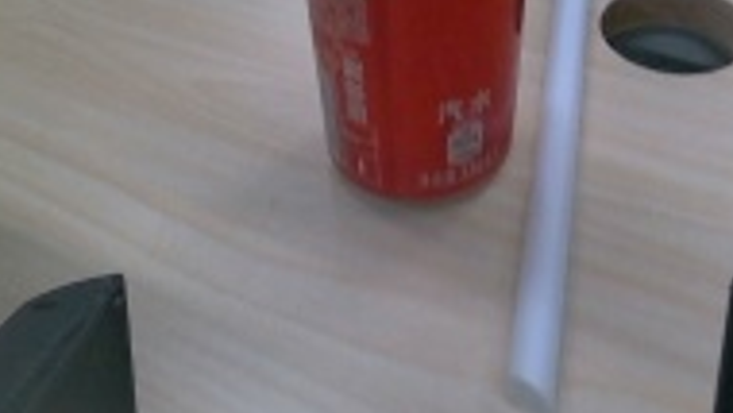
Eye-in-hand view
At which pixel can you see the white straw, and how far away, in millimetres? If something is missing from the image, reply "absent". column 549, row 175, 249 millimetres
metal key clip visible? no
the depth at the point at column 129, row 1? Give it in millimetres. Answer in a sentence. The point at column 129, row 1 appears at a camera distance of 330 millimetres.
